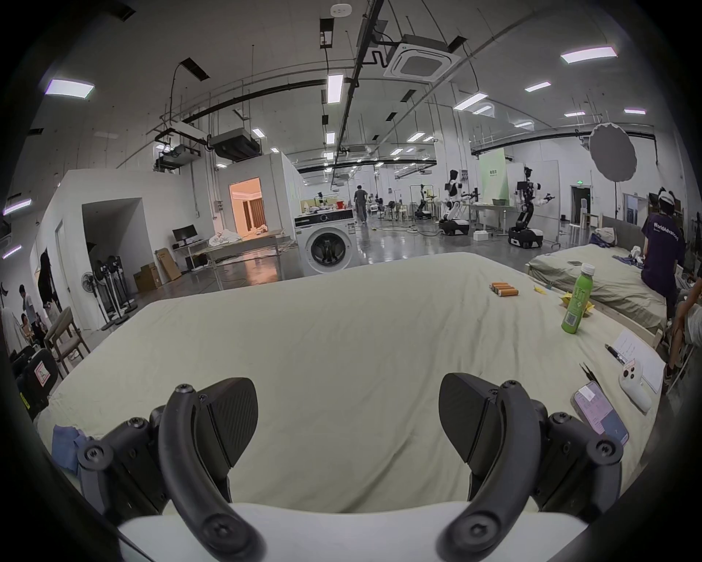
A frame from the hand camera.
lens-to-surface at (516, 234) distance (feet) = 10
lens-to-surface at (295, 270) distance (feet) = 11
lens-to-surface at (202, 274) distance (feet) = 14
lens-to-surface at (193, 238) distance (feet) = 16
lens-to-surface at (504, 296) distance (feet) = 2
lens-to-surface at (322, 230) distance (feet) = 6
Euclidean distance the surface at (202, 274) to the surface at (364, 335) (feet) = 17
